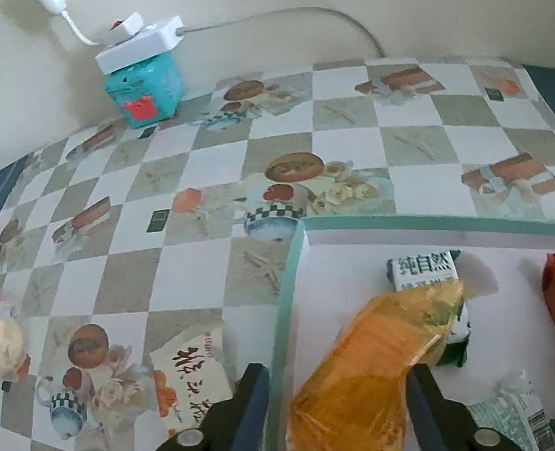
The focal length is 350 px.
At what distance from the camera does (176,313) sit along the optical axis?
0.250 metres

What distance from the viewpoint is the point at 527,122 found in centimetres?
29.5

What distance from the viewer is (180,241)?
0.957 feet

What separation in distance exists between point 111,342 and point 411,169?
29.2 cm

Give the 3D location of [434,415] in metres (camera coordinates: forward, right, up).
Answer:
(0.075, 0.041, -0.050)

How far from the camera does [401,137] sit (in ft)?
1.019

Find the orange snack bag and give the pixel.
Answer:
[365, 393]

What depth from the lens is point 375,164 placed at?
11.58 inches

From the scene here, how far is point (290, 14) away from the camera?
38.2 centimetres

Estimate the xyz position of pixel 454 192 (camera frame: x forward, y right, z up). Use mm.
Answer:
(257, 143, 31)

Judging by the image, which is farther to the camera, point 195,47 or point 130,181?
point 195,47

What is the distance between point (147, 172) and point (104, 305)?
0.157m

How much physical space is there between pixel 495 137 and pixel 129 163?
1.328 feet

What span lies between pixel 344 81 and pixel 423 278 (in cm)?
28.4

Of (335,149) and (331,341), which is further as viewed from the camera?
(335,149)

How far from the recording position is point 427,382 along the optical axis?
9.3cm

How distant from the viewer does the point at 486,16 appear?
0.339 m

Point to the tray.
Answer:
[289, 303]

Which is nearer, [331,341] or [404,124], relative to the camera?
[331,341]
